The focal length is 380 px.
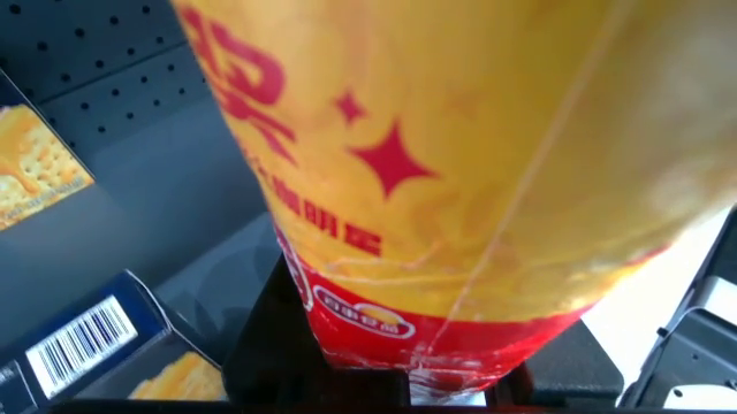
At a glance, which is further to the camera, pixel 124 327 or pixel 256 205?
pixel 256 205

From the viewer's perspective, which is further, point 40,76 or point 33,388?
point 40,76

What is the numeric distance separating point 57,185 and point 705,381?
70.1 centimetres

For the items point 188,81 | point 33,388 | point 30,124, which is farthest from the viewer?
point 188,81

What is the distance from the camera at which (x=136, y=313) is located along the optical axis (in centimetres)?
15.5

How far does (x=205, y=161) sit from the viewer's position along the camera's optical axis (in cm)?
37.4

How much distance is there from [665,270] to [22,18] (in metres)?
0.753

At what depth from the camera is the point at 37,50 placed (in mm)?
296

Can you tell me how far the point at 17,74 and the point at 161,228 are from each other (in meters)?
0.158

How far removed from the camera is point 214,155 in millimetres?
379

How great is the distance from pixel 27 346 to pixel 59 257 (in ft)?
0.654

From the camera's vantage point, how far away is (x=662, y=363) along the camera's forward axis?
44.0 cm

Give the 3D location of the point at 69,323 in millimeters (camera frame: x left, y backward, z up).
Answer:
(120, -150, -45)

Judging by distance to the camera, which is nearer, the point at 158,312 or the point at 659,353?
the point at 158,312

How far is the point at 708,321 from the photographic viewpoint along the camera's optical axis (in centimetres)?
45.9

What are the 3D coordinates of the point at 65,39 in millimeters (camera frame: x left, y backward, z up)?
(249, -306, 141)

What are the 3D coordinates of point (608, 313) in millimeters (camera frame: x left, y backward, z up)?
(-305, -474, -130)

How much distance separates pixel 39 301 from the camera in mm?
281

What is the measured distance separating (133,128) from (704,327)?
69.8 cm

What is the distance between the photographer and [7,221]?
308 millimetres

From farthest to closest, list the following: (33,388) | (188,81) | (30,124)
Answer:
1. (188,81)
2. (30,124)
3. (33,388)

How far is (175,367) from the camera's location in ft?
0.559

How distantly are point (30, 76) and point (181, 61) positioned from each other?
127 millimetres
